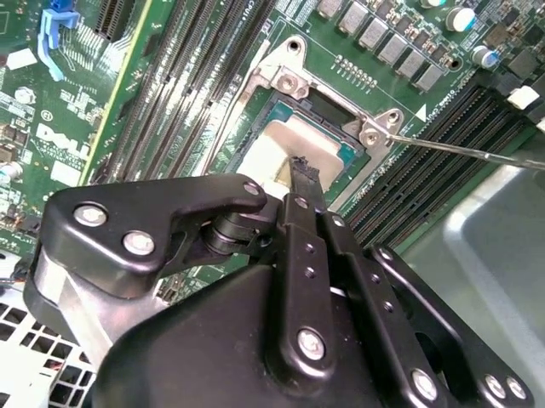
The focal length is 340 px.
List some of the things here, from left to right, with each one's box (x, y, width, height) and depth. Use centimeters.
1. green circuit board: [0, 0, 545, 256]; 15.0 cm
2. white plastic grid: [0, 285, 95, 123]; 22.3 cm
3. cylindrical capacitor: [14, 87, 22, 18]; 15.2 cm
4. blue plastic clip: [37, 9, 43, 73]; 13.0 cm
5. thin metal rod: [387, 134, 158, 37]; 10.9 cm
6. gray metal panel: [403, 167, 142, 239]; 15.9 cm
7. cylindrical capacitor: [445, 7, 31, 25]; 12.8 cm
8. cylindrical capacitor: [472, 45, 27, 24]; 13.5 cm

